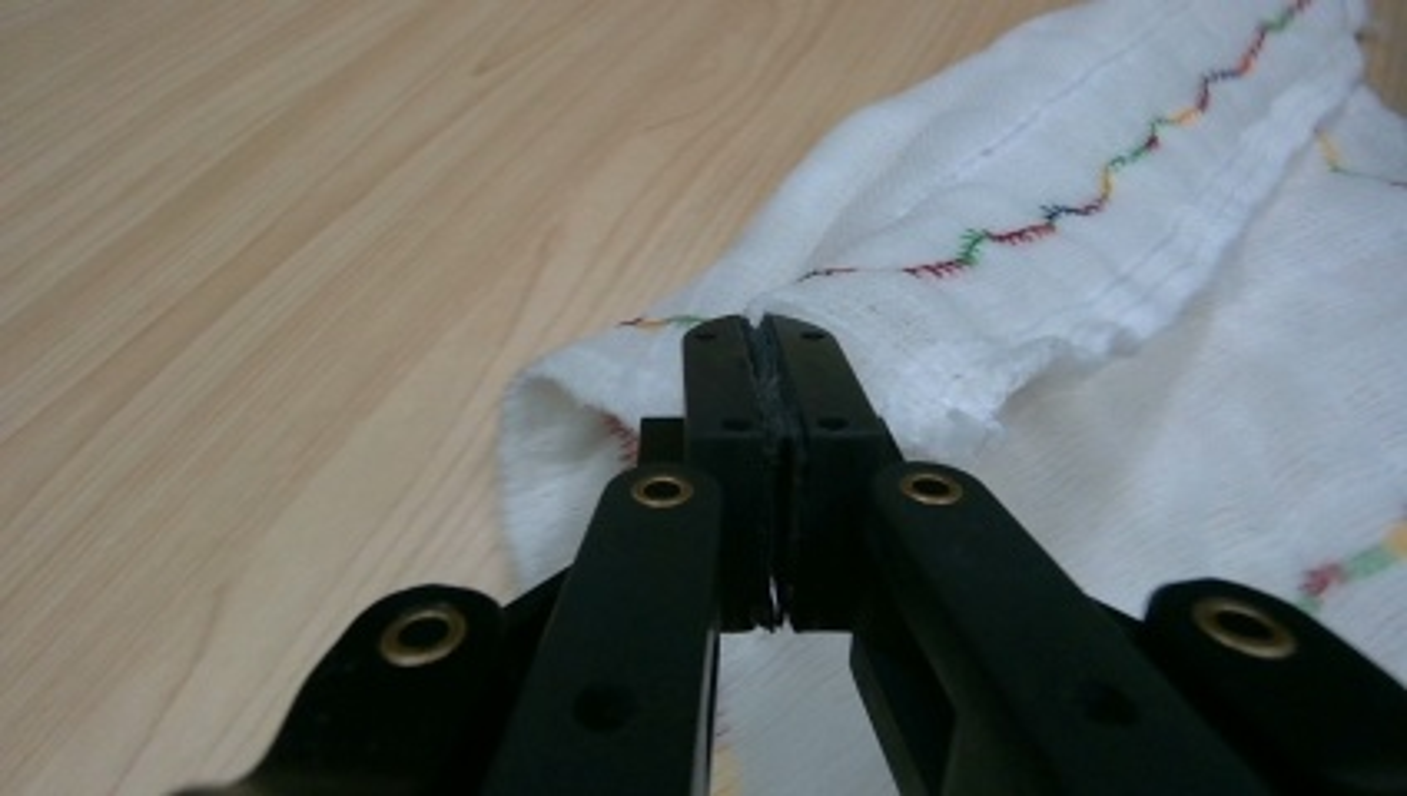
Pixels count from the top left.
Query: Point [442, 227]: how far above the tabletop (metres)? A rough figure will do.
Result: ~0.00 m
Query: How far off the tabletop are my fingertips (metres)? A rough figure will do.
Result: ~0.05 m
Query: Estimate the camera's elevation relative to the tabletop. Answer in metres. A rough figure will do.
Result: ~0.14 m
